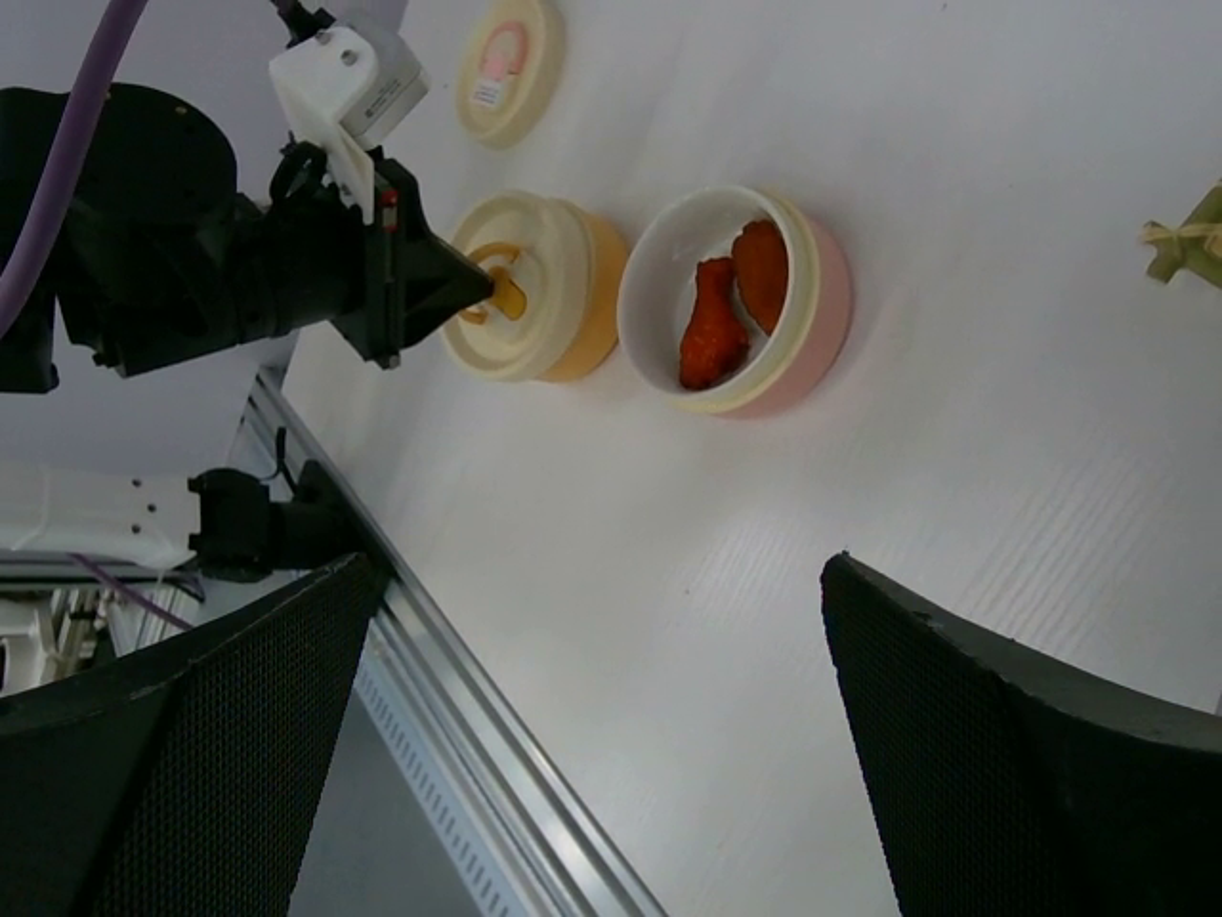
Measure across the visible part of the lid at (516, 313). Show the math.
True size ~ 11.4 cm
Opposite edges: (509, 381), (529, 195)
Size in the image = sqrt((529 - 509)**2 + (381 - 195)**2) = 187 px
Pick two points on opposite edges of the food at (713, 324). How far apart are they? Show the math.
True size ~ 2.9 cm
Opposite edges: (688, 324), (743, 324)
Size in the image = 743 - 688 = 55 px
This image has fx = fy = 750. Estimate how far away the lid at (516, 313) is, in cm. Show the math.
Depth = focal length * true size / size in the image = 750 * 11.4 / 187 = 45.7 cm
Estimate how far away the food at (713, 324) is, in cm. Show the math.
Depth = focal length * true size / size in the image = 750 * 2.9 / 55 = 39.5 cm
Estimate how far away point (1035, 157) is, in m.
0.318
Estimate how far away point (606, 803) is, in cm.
45.3
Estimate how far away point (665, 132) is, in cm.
47.2
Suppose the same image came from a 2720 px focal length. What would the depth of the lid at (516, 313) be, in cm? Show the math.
Depth = focal length * true size / size in the image = 2720 * 11.4 / 187 = 165.8 cm
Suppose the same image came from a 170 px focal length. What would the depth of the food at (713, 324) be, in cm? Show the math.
Depth = focal length * true size / size in the image = 170 * 2.9 / 55 = 9.0 cm
